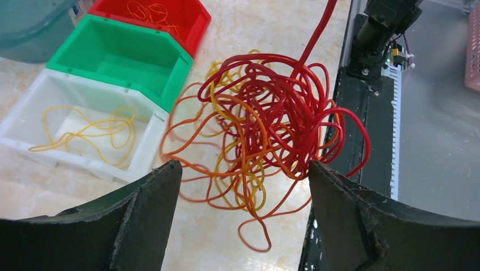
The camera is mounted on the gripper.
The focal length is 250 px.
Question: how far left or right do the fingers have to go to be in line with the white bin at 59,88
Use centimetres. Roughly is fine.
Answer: It's 28 centimetres to the left.

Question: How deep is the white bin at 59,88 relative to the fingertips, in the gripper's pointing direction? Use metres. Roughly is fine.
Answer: It's 0.21 metres.

